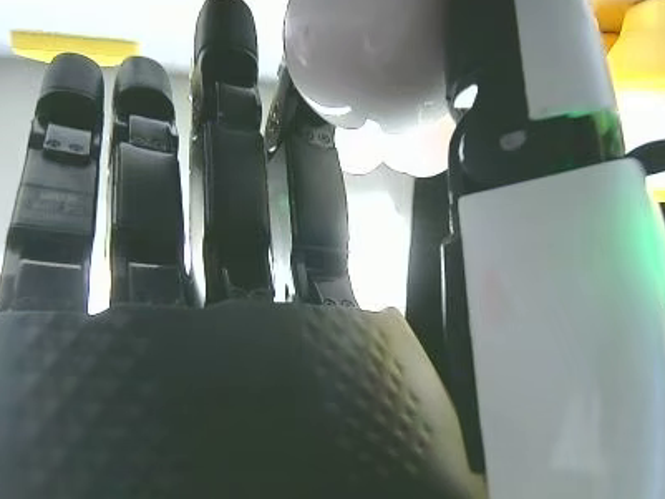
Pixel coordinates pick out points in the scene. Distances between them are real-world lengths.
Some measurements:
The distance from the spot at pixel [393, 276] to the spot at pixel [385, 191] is 8.3 cm.
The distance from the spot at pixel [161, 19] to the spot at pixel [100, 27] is 3.8 cm.
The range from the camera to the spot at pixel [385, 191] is 51.7 cm.
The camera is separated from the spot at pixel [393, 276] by 52.5 cm.
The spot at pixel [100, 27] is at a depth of 23.4 cm.
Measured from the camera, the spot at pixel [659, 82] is 13.9 cm away.
